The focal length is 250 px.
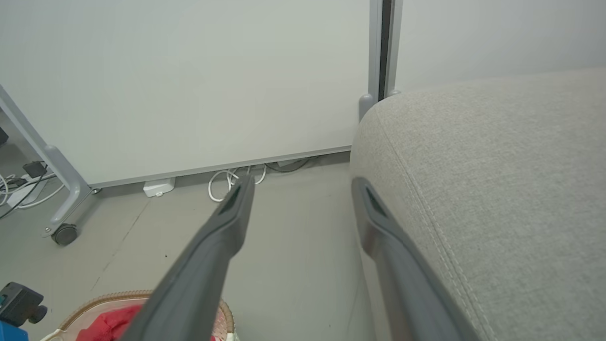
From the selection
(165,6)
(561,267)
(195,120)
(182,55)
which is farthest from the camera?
(195,120)

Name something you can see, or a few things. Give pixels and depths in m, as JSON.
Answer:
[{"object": "wheeled frame leg", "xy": [67, 230], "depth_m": 0.710}, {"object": "white wall panel", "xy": [187, 67], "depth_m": 0.605}, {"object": "seat", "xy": [512, 167], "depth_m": 0.209}]

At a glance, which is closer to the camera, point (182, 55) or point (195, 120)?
point (182, 55)

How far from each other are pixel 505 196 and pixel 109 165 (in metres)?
0.98

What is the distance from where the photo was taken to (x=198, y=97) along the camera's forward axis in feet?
2.15

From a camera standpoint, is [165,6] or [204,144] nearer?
[165,6]

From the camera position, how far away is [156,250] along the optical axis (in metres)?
0.66

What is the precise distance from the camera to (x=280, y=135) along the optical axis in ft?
2.42

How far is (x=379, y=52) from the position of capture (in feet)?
2.00

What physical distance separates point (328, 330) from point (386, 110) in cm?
40.8

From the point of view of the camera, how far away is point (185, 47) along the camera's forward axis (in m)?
0.58

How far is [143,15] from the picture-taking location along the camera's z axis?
0.53 meters

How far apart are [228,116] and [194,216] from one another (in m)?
0.32

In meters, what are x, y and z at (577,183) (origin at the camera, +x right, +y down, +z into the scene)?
(0.218, 0.010, 0.179)

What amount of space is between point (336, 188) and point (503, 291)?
0.60 meters

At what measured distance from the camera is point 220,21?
21.60 inches

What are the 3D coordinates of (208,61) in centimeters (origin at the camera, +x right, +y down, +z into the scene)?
(-23.4, -26.8, 60.0)

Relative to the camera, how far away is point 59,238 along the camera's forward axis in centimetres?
69.9
